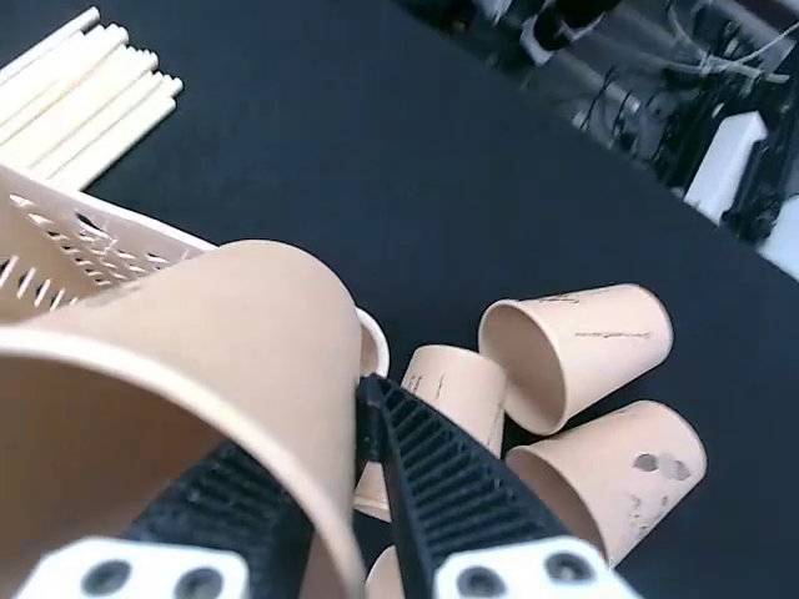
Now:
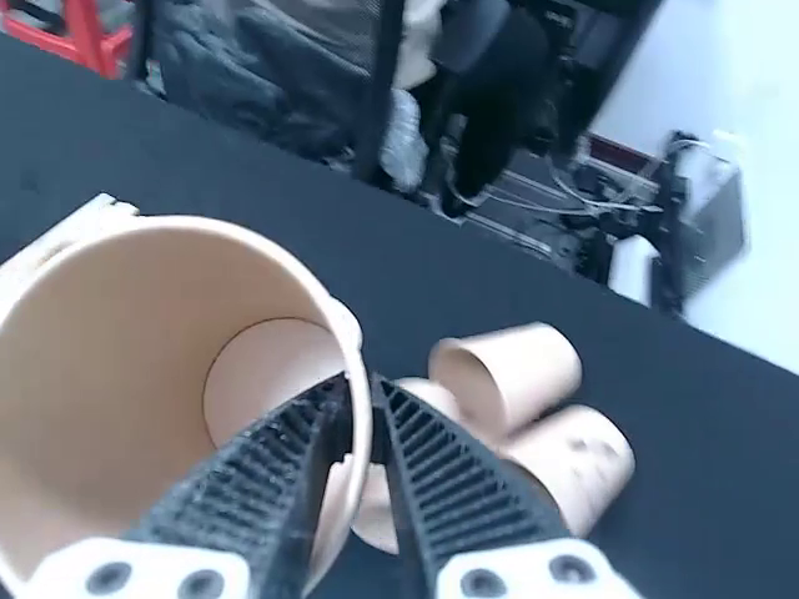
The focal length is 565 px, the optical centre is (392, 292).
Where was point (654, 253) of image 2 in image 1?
[762, 136]
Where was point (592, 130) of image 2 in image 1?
out of view
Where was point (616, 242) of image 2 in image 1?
[723, 118]
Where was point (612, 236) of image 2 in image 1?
[719, 104]
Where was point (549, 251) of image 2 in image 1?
[638, 110]
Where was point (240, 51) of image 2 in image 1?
out of view
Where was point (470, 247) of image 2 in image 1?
[563, 161]
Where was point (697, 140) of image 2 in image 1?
out of view
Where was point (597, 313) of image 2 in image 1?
[707, 278]
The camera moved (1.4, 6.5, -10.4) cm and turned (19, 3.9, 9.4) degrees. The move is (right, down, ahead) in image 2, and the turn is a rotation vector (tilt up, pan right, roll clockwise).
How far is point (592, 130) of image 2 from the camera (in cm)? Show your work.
Match in image 1: out of view, so can't triangulate
Depth ≈ 160.8 cm
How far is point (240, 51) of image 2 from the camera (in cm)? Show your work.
Match in image 1: out of view, so can't triangulate
Depth ≈ 79.3 cm
